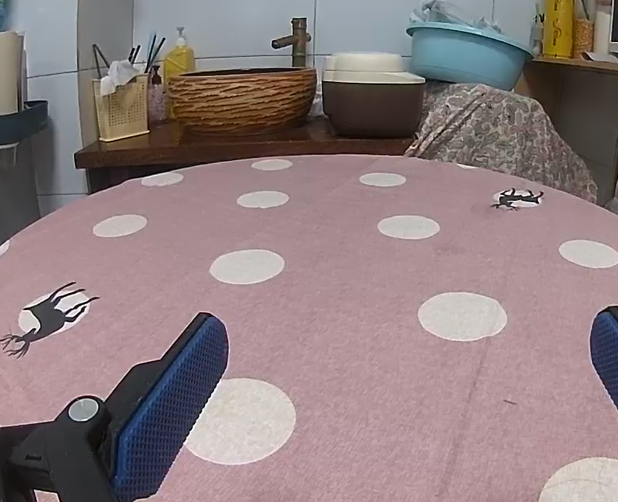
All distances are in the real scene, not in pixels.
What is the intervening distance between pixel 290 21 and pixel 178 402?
4.521 feet

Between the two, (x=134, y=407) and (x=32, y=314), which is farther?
(x=32, y=314)

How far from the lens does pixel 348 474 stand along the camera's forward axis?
212 mm

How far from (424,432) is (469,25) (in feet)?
3.342

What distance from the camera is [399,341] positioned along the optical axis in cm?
31.4

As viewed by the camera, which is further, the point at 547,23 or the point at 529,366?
the point at 547,23

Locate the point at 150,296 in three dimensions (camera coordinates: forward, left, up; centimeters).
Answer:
(37.7, 13.8, -4.2)

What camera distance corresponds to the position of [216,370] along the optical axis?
0.377 feet

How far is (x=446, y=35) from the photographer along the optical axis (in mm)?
973

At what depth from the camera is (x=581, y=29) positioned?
106.2 cm

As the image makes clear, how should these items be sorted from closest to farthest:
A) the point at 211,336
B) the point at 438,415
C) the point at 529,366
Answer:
the point at 211,336
the point at 438,415
the point at 529,366

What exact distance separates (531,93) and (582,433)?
1453mm

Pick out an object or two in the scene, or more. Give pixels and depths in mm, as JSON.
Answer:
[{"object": "pink dotted tablecloth", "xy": [334, 354], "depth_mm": 305}]

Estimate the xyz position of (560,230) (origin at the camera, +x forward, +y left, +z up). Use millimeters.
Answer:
(470, -290, 18)

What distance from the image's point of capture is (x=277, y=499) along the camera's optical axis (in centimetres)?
20.0

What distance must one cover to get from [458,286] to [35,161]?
3.549ft

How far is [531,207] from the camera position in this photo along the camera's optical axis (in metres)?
0.539

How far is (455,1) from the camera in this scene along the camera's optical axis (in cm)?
124.4
